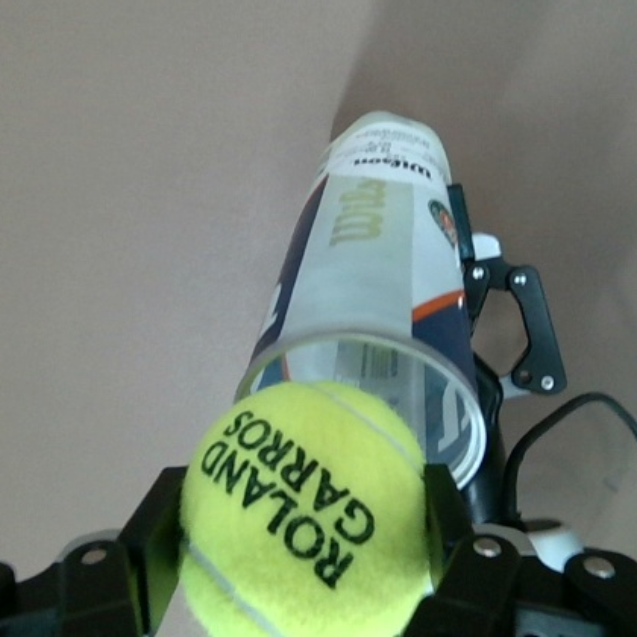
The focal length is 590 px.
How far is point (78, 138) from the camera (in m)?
0.35
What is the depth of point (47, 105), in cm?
34.2
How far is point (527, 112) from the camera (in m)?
0.33
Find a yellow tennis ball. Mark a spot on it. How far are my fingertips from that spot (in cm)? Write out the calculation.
Where the fingertips would meet: at (305, 489), depth ≈ 16.4 cm
Yellow tennis ball: at (305, 508), depth ≈ 12.2 cm
Ahead = object depth - fingertip depth = 12.2 - 16.4 = -4.2 cm
Right of the fingertips ≈ 0.3 cm
Down from the fingertips ≈ -1.1 cm
Total distance = √(ahead² + right² + down²) = √((-4.2)² + 0.3² + (-1.1)²) = 4.4 cm
